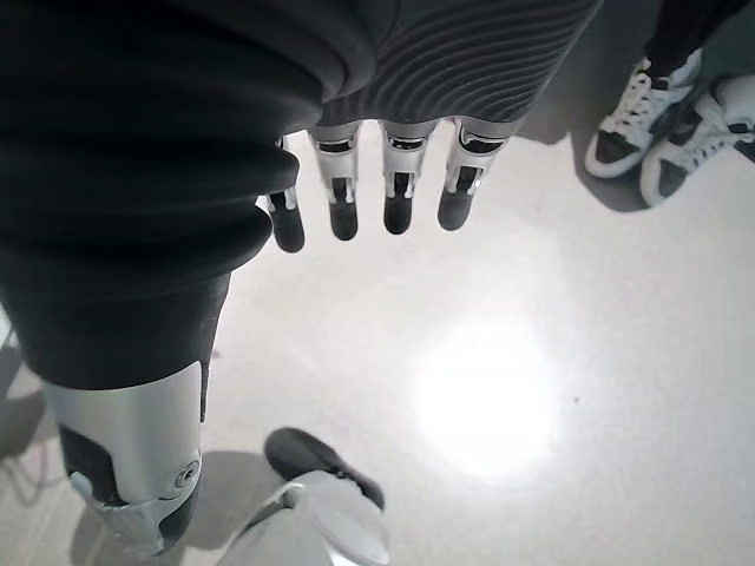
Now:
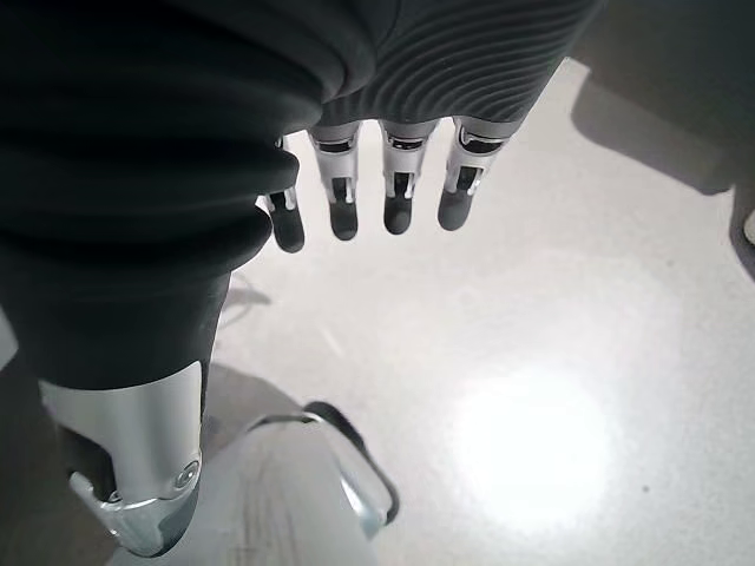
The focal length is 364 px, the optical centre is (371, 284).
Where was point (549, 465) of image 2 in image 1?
[498, 409]
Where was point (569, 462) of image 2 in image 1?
[513, 401]
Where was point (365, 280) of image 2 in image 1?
[290, 300]
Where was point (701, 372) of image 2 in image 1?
[589, 290]
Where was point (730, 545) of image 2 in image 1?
[653, 421]
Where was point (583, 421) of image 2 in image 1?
[514, 362]
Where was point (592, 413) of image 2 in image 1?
[519, 353]
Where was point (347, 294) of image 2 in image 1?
[277, 319]
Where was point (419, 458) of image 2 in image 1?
[389, 446]
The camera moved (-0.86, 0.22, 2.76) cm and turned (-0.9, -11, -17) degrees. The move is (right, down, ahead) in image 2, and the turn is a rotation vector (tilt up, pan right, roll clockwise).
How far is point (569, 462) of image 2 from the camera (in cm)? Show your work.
Match in image 1: (513, 401)
Lens distortion: small
Without the rotation = (513, 401) rotated by (0.9, 11, 17) degrees = (554, 455)
Shift in x = 554 - 569 = -15 px
Pixels from centre = 554 - 371 = 183 px
Depth = (focal length · move right - pixels from centre · move ahead) / shift = (364 · (-0.86) - 183 · 2.76) / (-15) = (-313.04 - 505.08) / (-15) = -818.12 / (-15) = 54.5 cm
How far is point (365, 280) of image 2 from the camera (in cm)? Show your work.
Match in image 1: (290, 300)
Lens distortion: small
Without the rotation = (290, 300) rotated by (0.9, 11, 17) degrees = (360, 280)
Shift in x = 360 - 365 = -5 px, too small to triangulate
Estimated depth ≈ 64.5 cm
